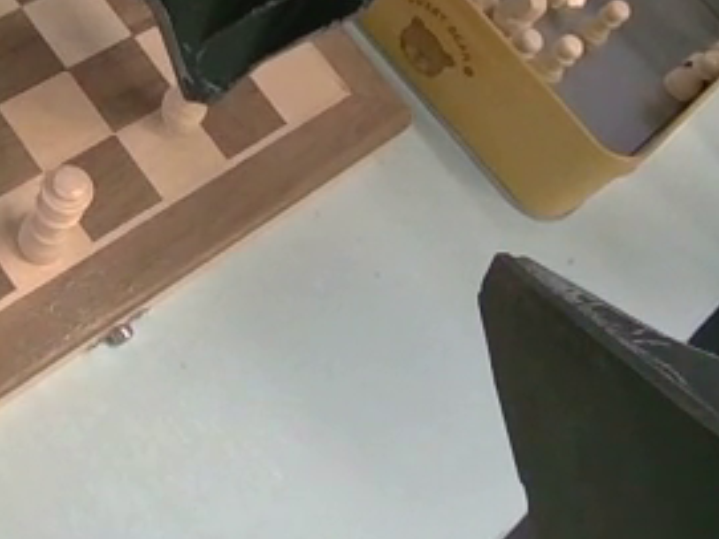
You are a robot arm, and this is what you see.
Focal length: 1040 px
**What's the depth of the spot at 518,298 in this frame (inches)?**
5.4

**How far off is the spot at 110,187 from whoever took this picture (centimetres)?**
35.1

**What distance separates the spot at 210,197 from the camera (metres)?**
0.367

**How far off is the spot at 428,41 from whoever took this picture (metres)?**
0.434

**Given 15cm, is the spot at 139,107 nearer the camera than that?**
No

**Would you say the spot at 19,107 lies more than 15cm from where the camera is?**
Yes

